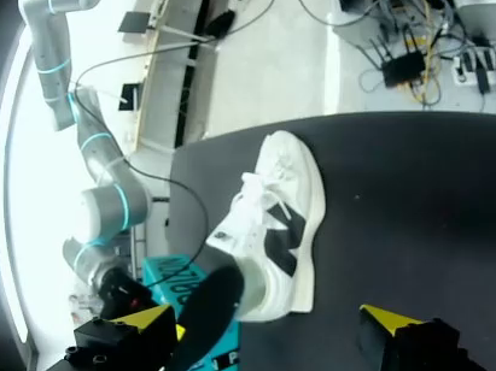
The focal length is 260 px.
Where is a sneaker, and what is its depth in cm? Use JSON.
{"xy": [274, 222], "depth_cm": 34.7}
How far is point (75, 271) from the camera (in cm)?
39.8
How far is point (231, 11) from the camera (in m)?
2.15
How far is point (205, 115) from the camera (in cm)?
263.4
